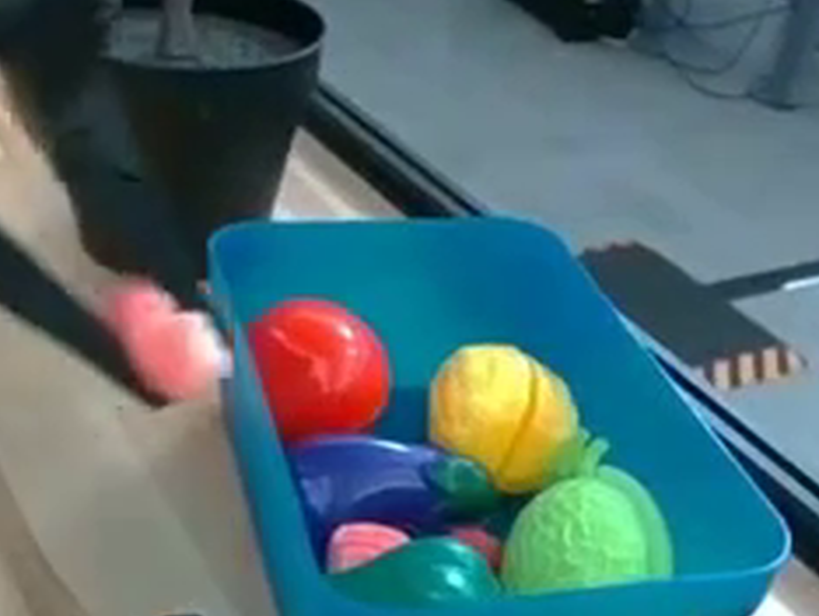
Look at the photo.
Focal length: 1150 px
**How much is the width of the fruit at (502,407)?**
About 4.9 centimetres.

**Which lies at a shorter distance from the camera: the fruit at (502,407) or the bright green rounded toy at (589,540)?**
The bright green rounded toy.

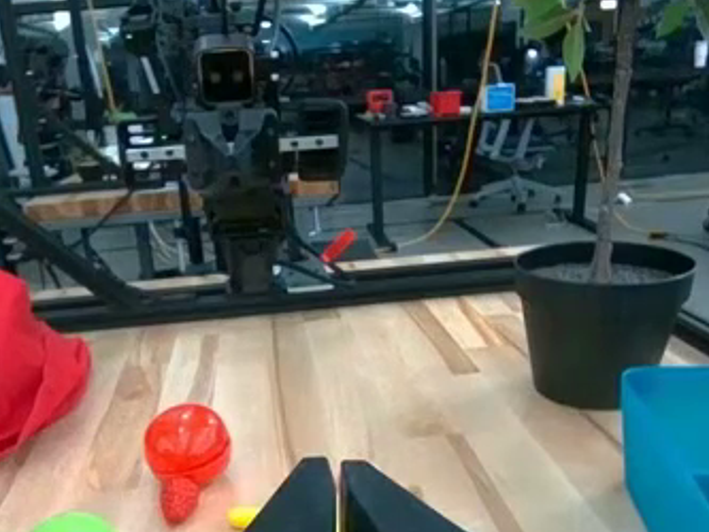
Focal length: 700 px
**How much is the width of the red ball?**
About 5.1 centimetres.

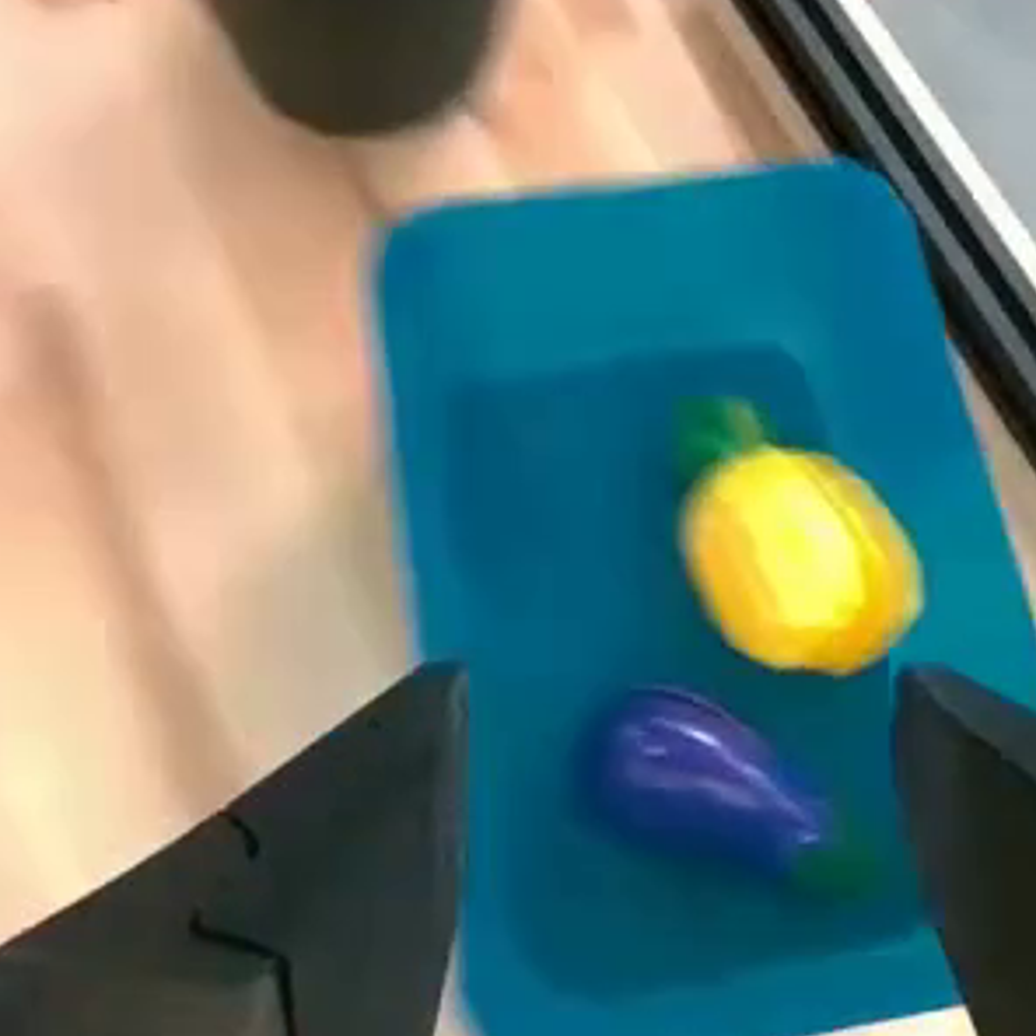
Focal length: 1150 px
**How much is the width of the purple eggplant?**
About 3.2 centimetres.

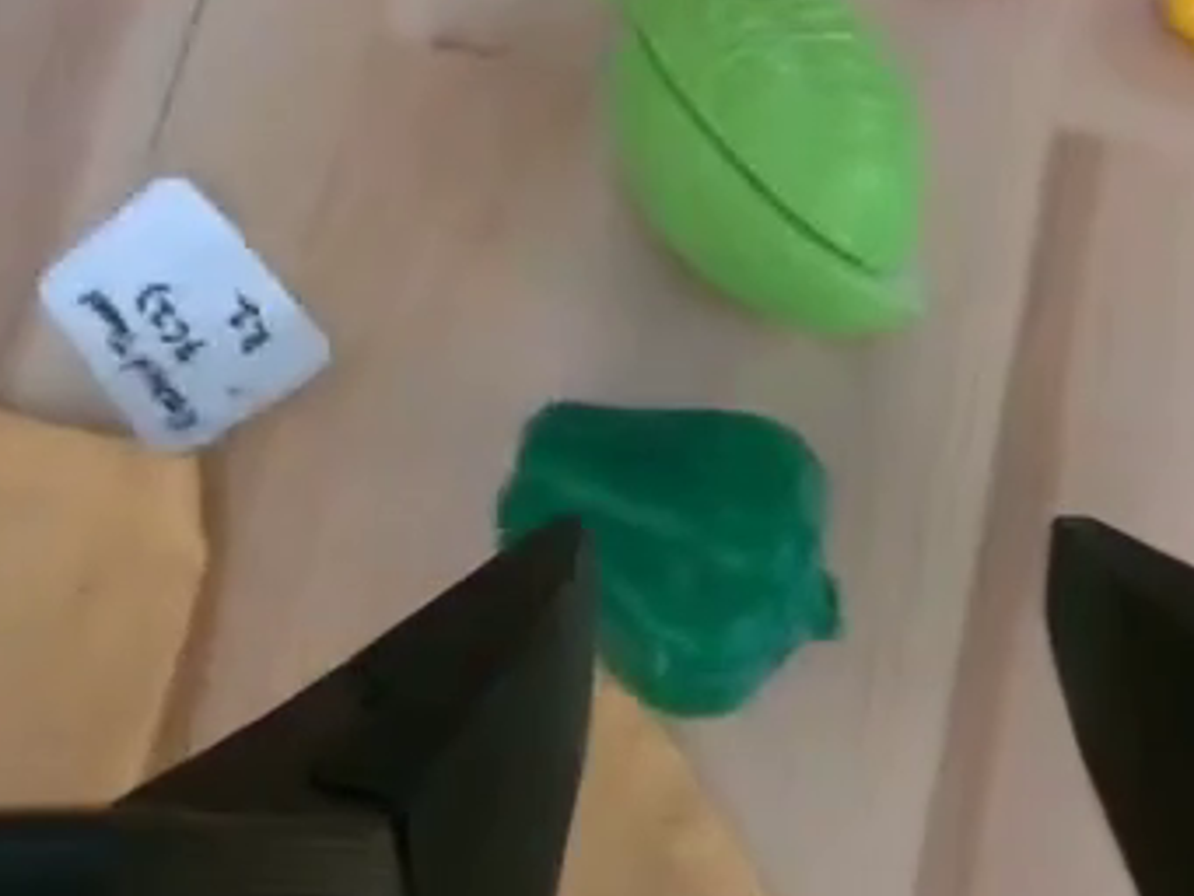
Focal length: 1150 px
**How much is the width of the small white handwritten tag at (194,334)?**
About 3.5 centimetres.

